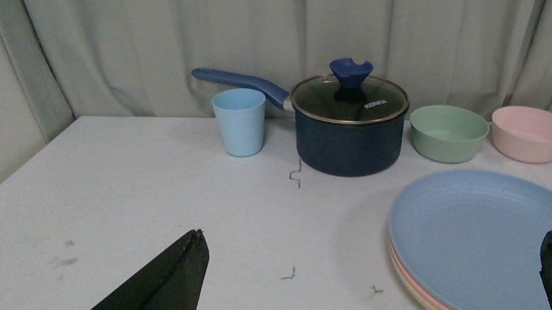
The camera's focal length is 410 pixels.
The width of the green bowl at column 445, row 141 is 11.2 cm.
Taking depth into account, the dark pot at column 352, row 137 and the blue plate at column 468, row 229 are 18.0 cm apart.
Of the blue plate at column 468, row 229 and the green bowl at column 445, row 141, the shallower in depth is the blue plate.
